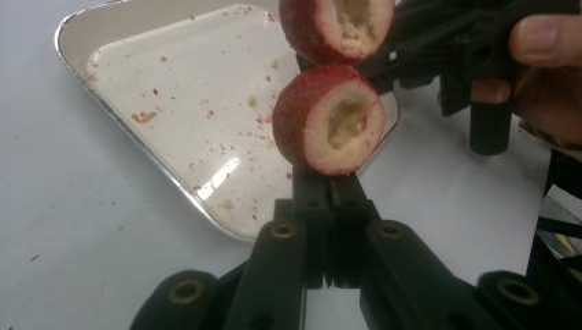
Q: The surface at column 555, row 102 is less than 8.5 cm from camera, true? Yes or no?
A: No.
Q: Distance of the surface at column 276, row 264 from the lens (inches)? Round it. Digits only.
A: 2
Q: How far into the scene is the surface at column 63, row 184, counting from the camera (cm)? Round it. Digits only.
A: 12
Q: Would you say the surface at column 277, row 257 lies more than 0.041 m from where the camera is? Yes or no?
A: Yes.
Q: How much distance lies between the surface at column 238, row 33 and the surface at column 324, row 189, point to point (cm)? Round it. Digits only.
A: 15
